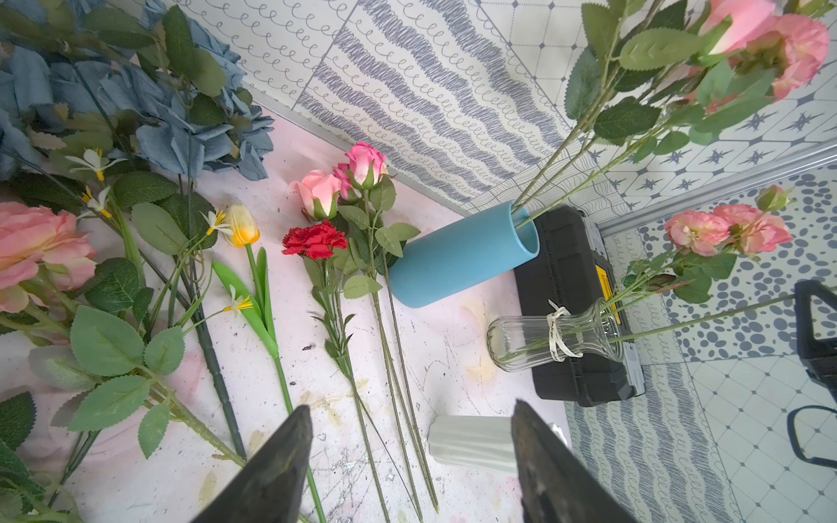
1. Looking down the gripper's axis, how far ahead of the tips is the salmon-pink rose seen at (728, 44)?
25.9 cm.
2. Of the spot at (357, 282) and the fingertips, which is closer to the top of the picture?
The spot at (357, 282).
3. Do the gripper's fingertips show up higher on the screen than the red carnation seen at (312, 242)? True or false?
False.
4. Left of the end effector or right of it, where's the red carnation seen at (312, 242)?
Left.
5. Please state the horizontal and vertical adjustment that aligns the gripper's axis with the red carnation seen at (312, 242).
Left by 11.1 cm, down by 4.9 cm.
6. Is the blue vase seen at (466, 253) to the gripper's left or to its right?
Right.
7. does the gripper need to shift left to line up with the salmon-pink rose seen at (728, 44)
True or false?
False.
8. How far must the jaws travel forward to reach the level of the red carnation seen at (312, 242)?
23.6 cm.
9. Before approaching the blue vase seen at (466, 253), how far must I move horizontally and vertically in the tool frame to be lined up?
Right by 6.8 cm, down by 7.6 cm.
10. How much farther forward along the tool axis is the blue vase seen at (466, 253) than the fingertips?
26.5 cm.
